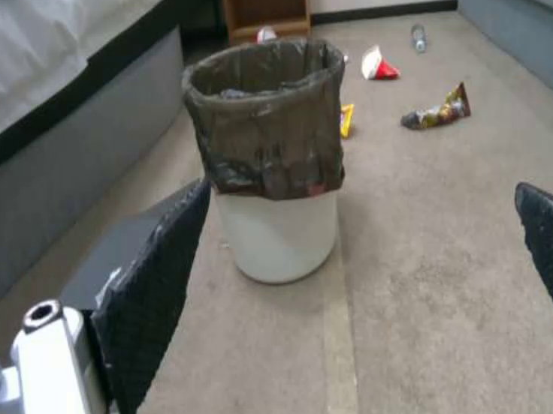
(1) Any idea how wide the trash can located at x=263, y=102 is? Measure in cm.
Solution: Probably around 20.2 cm.
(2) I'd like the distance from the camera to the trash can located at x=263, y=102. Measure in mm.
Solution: The camera is 461 mm from the trash can located at x=263, y=102.
